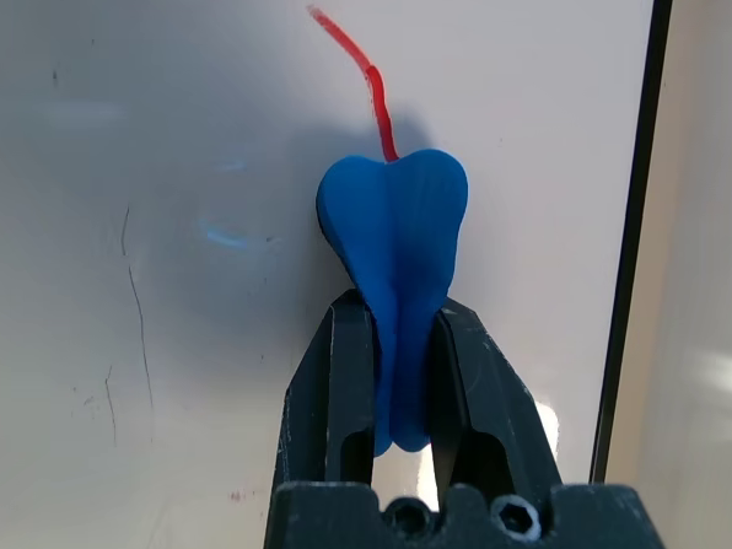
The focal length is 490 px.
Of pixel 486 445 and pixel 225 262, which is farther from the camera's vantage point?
pixel 225 262

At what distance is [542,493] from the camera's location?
2.82 inches

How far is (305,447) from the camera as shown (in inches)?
2.98

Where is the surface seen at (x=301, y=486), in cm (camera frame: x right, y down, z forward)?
(-0.8, 2.7, 6.2)

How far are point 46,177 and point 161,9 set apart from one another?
0.050 m

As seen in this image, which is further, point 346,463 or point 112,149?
point 112,149

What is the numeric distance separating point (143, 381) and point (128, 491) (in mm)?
35

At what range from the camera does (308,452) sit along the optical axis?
75 mm

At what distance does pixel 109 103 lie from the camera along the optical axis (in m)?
0.115

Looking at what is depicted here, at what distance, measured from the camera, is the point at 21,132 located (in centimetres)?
11.4

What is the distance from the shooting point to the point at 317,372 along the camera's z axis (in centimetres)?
9.1

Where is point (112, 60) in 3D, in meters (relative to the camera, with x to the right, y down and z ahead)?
(-0.061, -0.051, 0.114)

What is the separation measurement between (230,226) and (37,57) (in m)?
0.059

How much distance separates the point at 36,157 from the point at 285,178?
0.202 ft

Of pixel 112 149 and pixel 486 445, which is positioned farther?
pixel 112 149

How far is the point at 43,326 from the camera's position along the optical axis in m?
0.123

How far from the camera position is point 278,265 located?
0.143 meters
